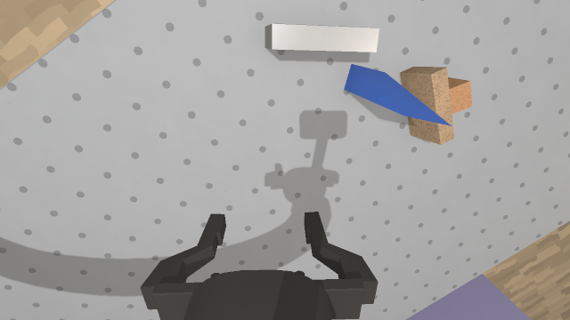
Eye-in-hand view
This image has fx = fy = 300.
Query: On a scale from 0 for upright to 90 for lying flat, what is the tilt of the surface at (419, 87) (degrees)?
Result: 10
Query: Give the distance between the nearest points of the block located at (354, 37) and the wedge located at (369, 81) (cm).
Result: 2.1
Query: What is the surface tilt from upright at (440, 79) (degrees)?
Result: 80
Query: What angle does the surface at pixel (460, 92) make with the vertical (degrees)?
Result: 90
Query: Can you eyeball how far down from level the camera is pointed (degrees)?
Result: 66
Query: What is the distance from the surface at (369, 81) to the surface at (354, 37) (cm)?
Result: 6.5
